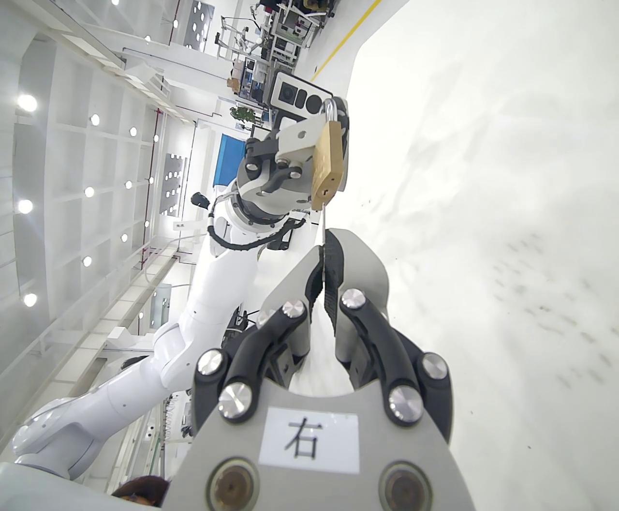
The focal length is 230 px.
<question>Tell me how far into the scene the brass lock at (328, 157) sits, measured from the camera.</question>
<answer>122 mm</answer>
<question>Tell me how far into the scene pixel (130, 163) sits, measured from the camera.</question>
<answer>4630 mm</answer>
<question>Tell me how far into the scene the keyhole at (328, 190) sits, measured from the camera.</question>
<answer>132 mm</answer>
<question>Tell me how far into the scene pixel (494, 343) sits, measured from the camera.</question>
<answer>182 mm</answer>
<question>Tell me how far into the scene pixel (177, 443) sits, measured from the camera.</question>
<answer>3749 mm</answer>
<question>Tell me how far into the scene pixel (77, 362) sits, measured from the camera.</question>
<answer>3434 mm</answer>
